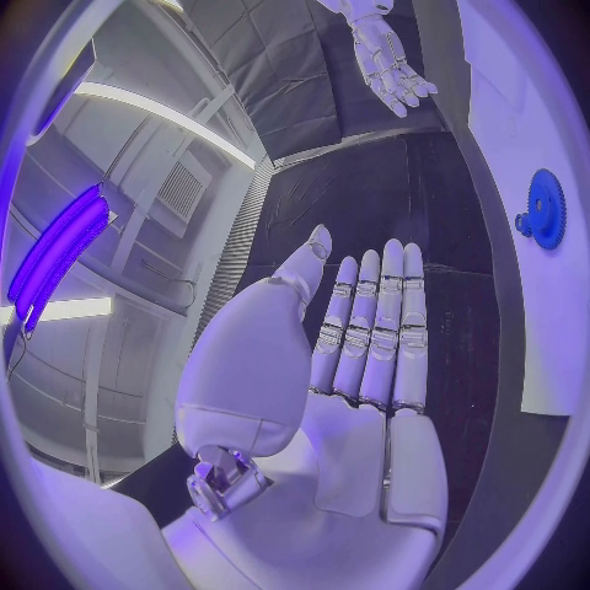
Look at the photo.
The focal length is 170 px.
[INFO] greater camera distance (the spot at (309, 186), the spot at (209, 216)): the spot at (209, 216)
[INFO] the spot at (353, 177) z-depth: 0.87 m
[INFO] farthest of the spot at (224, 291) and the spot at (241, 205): the spot at (241, 205)
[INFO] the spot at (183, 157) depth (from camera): 1.36 m
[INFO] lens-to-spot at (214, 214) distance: 1.80 m
